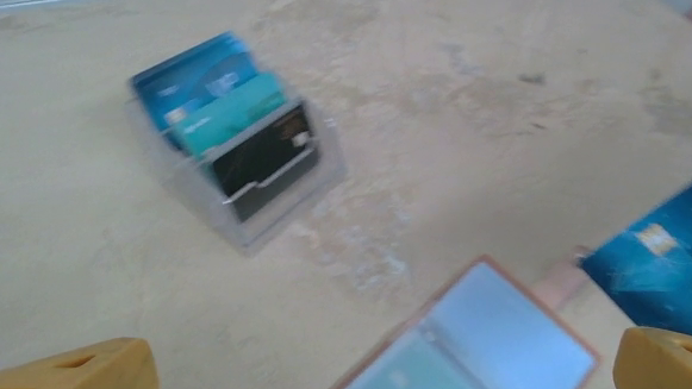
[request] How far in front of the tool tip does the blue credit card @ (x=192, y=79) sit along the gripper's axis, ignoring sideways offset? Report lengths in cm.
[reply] 25.7cm
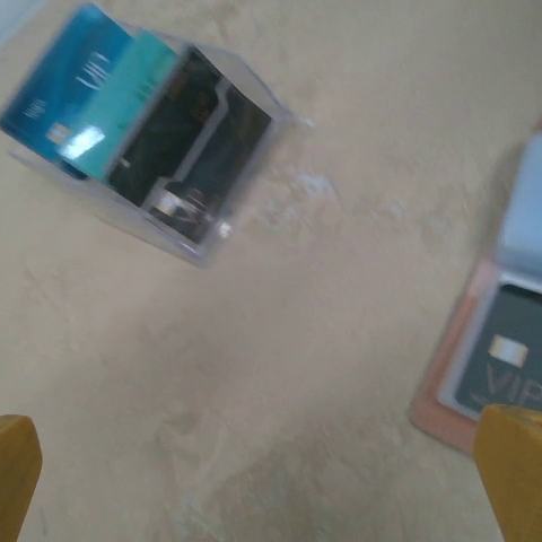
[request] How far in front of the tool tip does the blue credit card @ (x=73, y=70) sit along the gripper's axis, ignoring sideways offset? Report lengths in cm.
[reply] 20.6cm
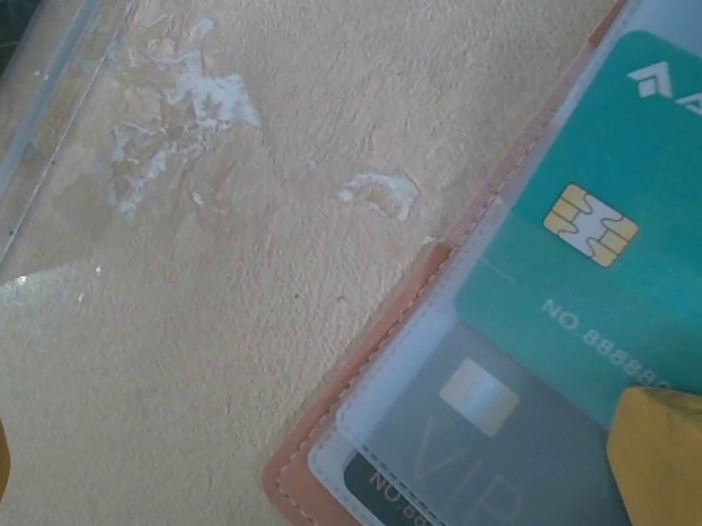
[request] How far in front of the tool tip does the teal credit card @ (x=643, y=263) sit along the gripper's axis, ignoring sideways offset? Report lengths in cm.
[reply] 0.6cm
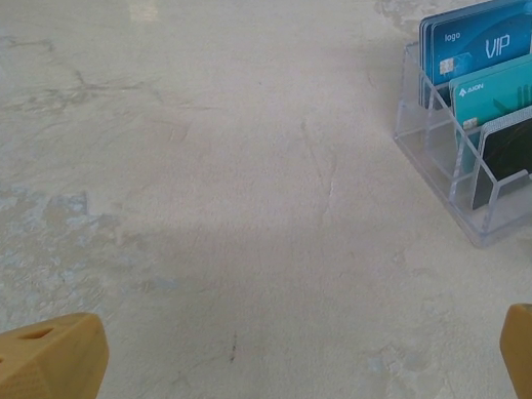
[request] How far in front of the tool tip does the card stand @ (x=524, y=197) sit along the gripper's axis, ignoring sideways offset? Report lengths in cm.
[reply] 16.2cm
